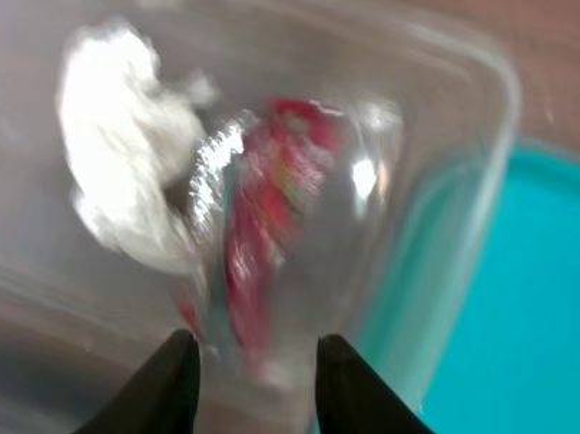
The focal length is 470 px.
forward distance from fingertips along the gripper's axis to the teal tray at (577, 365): 10.3 centimetres
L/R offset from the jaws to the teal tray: 16.5 centimetres right
